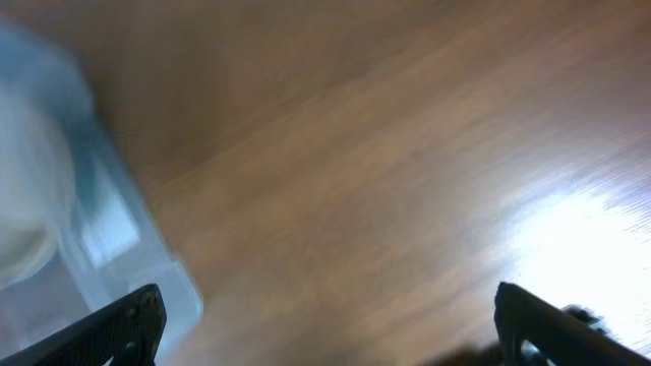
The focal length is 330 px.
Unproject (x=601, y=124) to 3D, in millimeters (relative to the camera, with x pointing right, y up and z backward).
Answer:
(271, 56, -317)

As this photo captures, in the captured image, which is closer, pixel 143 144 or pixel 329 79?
pixel 329 79

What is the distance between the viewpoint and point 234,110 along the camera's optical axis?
1.202 ft

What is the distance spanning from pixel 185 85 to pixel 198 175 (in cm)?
10.3

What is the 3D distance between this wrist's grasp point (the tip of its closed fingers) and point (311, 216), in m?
0.264

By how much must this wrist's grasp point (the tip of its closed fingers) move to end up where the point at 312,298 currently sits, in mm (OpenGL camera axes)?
(-10, -93, -267)

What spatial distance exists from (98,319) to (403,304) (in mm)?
324

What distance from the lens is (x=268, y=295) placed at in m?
0.368

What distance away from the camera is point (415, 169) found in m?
0.342

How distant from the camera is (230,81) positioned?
0.366m

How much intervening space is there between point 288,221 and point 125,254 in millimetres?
201

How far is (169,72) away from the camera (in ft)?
1.233

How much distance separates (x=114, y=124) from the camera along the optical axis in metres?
0.387

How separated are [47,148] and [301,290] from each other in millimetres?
304

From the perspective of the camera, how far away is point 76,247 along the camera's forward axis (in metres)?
0.395

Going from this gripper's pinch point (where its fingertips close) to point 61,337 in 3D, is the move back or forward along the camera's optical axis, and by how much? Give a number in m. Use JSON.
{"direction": "back", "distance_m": 0.029}

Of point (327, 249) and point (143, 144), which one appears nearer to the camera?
point (327, 249)

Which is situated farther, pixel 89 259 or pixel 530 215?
pixel 89 259

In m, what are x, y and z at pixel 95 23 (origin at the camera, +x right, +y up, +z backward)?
(-0.270, 0.187, -0.387)

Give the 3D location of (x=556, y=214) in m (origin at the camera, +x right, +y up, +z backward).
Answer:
(0.233, -0.032, -0.325)

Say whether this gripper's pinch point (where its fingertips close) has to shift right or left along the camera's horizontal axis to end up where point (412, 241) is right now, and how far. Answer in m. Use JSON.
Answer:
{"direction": "right", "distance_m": 0.094}

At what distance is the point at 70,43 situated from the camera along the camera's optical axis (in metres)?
0.392

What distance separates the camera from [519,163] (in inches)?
12.93

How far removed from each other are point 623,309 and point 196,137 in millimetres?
473

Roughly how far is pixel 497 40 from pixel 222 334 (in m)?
0.433
